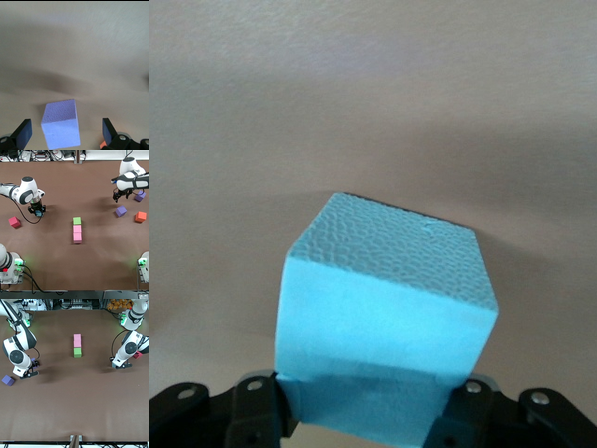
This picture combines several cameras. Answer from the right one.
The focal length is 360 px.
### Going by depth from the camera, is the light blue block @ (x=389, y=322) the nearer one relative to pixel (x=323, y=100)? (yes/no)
yes

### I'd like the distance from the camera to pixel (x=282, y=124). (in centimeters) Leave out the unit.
14.7

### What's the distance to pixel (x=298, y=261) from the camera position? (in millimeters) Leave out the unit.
96

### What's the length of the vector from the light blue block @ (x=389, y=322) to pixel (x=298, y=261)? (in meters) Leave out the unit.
0.030

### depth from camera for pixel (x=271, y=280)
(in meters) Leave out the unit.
0.175

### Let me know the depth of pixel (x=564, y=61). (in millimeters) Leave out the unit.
124

